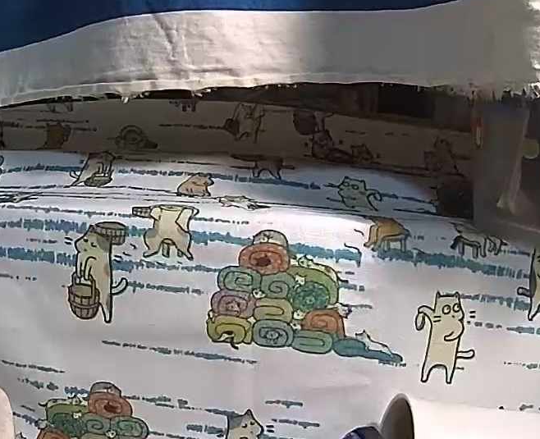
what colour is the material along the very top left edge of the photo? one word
blue

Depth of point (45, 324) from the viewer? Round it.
10 in

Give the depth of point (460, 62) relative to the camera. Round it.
10 in

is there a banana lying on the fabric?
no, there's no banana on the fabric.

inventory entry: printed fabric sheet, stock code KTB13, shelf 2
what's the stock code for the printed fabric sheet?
it's KTB13

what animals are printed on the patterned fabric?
the fabric has cartoon cats printed on it.

